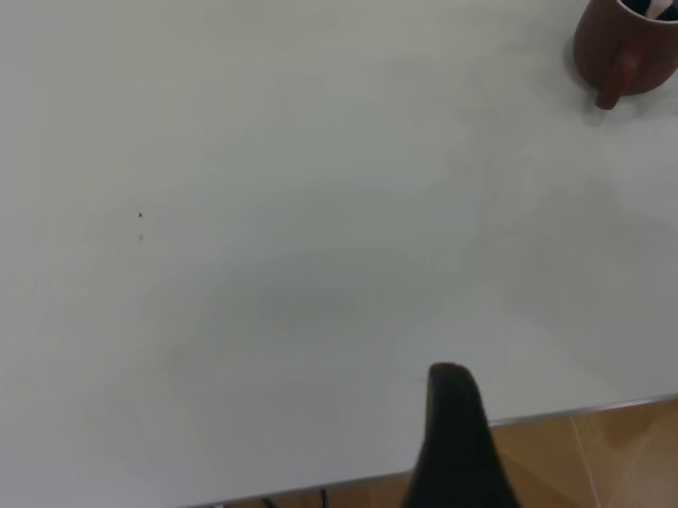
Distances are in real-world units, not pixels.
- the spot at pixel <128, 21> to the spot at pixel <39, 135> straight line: 14.8 cm.
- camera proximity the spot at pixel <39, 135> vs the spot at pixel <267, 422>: The spot at pixel <267, 422>.
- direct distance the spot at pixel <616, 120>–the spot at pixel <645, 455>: 111.2 cm.
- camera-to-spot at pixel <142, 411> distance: 47.9 cm.
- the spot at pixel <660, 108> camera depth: 59.3 cm.
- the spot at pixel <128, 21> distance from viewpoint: 63.9 cm.
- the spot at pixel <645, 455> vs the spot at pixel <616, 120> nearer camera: The spot at pixel <616, 120>.
